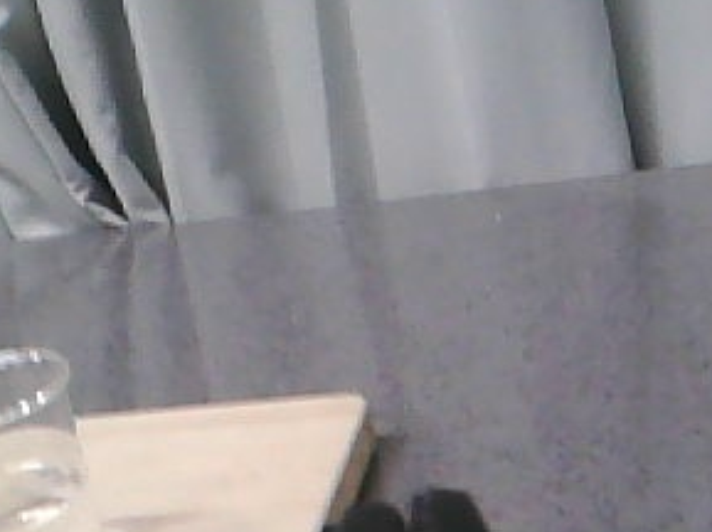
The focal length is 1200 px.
> Guess how far pixel 634,434 is from the lens.
40.0 cm
> From the camera's point of view, is pixel 461,397 or pixel 405,33 farther away?
pixel 405,33
> What's the distance between pixel 336,99 and pixel 252,493?
43.2 cm
> Roughly how much farther back than pixel 252,493 is pixel 336,99?
39.5 cm
> Distance from pixel 405,33 to pixel 119,488?
42.5 cm
> Depth comparison between pixel 700,149 and pixel 119,488: which is farther?
pixel 700,149
